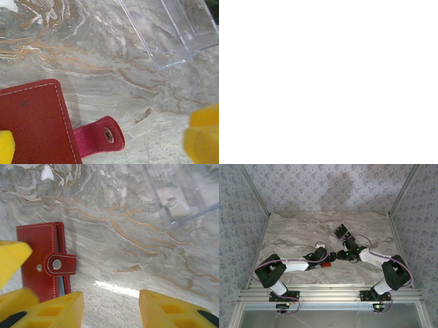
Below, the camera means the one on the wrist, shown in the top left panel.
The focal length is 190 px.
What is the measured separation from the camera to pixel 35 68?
126mm

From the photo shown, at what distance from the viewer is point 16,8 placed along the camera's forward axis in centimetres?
12.3

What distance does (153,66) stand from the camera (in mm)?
193

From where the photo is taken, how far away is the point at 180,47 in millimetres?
223

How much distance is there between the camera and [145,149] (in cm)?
17.3

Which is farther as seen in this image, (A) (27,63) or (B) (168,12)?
(B) (168,12)

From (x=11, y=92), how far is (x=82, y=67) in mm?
60

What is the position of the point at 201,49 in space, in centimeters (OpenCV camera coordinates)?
(11.8, -4.2, 24.2)

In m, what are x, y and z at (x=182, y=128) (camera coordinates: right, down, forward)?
(0.079, 0.050, 0.205)

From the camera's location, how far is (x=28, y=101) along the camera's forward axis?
104 millimetres

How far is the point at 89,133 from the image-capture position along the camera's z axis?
0.131 metres

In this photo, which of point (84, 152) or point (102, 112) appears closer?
point (84, 152)

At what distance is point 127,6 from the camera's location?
0.596 feet

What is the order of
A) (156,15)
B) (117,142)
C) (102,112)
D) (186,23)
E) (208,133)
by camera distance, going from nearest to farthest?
(208,133), (117,142), (102,112), (156,15), (186,23)

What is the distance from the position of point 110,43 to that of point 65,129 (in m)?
0.086

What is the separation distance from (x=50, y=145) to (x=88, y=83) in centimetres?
5.7

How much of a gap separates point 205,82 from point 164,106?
3.43 inches

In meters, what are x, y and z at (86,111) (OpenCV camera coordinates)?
(-0.018, 0.022, 0.144)

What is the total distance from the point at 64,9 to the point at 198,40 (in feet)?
0.606

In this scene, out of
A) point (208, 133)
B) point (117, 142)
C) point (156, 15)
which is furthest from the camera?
point (156, 15)

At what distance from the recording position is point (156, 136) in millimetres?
182

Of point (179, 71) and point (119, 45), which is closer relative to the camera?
point (119, 45)

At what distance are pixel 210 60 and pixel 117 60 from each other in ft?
0.522
